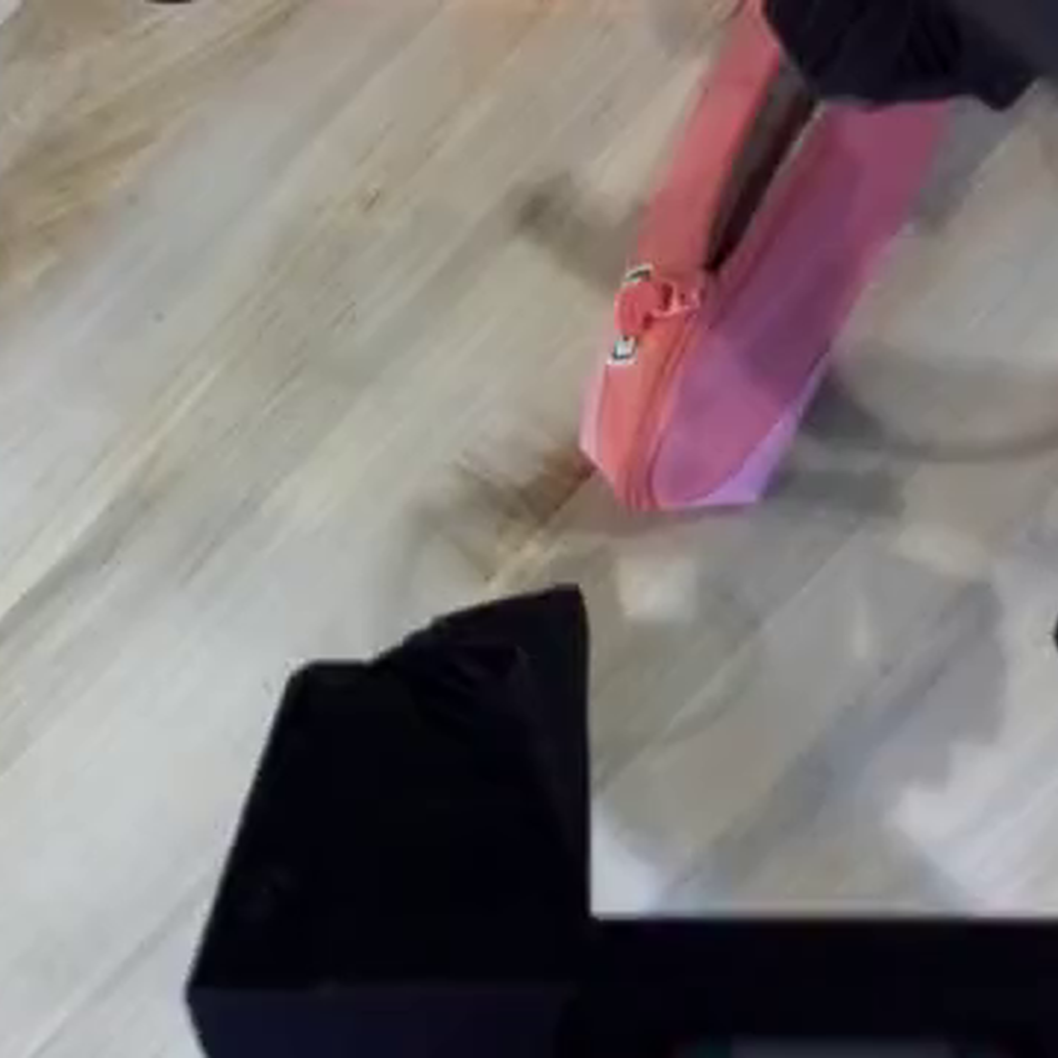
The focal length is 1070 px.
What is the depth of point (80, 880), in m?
0.444
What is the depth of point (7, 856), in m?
0.446
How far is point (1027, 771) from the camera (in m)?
0.423
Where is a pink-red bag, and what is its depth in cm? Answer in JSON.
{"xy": [730, 321], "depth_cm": 34.4}
